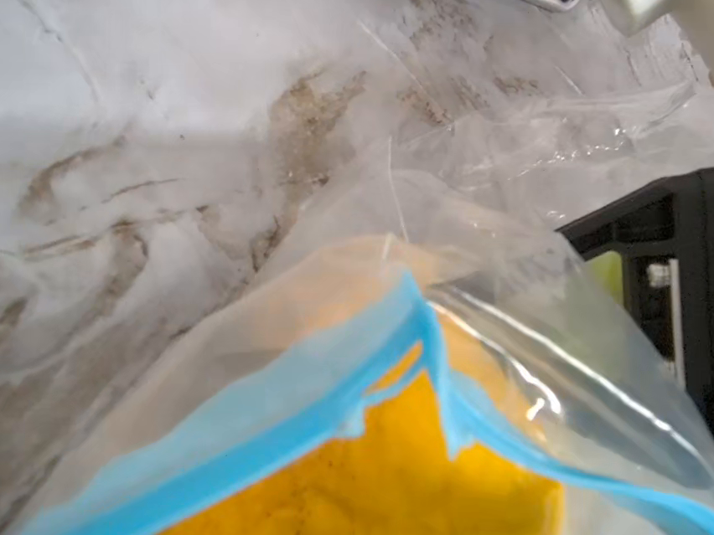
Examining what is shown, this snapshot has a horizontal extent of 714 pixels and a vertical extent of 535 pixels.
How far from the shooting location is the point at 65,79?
143mm

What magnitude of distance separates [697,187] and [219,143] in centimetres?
12.4

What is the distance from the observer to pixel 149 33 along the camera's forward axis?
164 millimetres

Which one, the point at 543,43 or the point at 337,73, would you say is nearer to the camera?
the point at 337,73

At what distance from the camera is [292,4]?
20.5 cm

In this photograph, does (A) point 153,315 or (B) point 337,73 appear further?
(B) point 337,73

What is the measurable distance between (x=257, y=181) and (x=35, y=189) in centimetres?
6.0

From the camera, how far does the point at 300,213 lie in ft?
0.585

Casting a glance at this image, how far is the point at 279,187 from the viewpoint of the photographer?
176 millimetres

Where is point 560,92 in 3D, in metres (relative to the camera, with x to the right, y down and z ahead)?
(0.119, -0.096, 0.329)

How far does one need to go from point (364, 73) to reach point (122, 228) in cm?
11.8

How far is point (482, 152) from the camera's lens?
25.4 centimetres

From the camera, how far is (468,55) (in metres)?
0.275

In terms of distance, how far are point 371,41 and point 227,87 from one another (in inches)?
3.08

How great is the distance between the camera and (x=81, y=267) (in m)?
0.132

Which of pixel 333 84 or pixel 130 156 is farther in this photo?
pixel 333 84

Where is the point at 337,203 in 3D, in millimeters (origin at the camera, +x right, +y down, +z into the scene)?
(-7, -20, 186)
